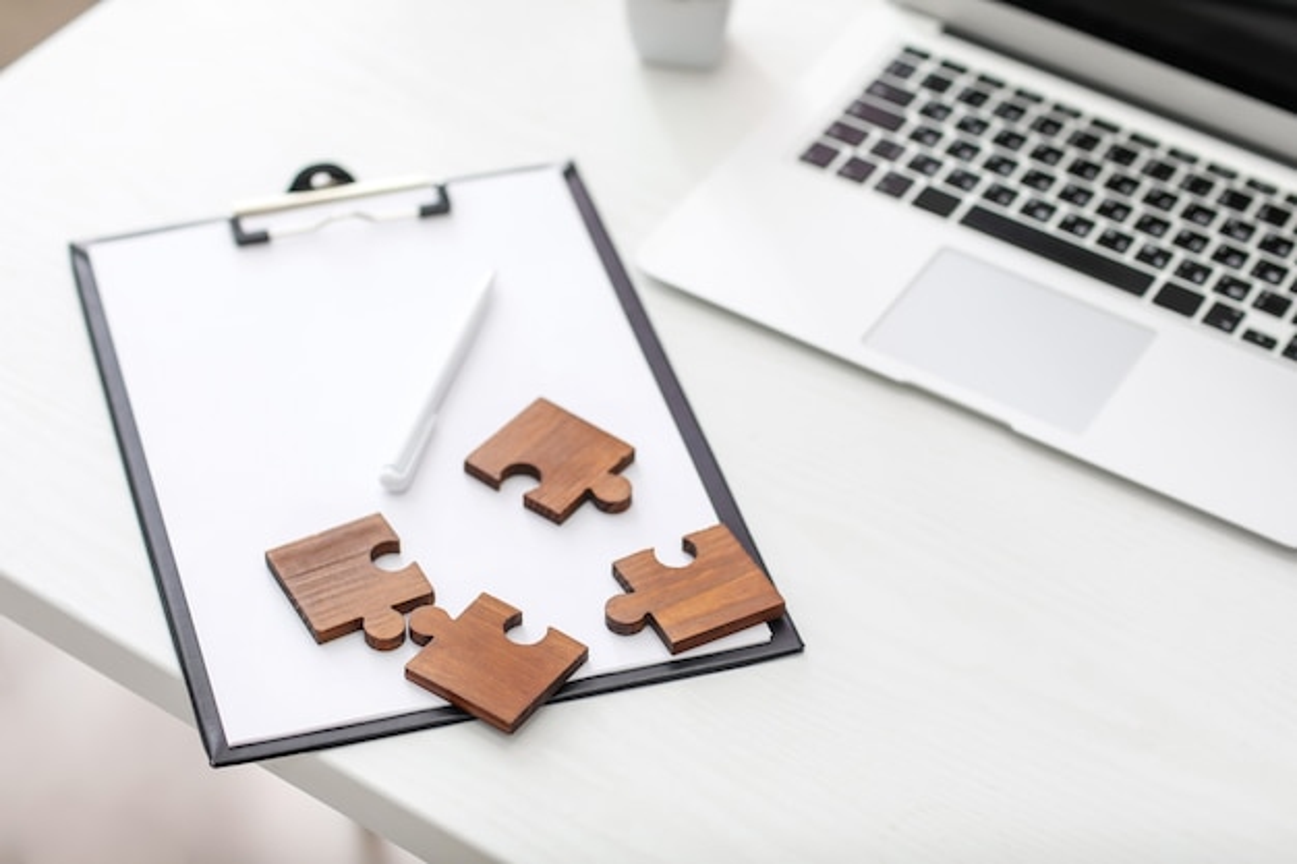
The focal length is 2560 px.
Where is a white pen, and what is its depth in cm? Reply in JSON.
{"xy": [438, 394], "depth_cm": 104.1}
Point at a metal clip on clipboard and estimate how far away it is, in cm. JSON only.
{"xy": [336, 204], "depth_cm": 112.3}
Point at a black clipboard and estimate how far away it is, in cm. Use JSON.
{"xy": [170, 450], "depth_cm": 101.8}
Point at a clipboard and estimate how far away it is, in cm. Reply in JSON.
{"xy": [338, 388], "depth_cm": 104.7}
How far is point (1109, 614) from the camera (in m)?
0.999
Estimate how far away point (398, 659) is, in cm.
95.1
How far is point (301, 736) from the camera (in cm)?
92.5
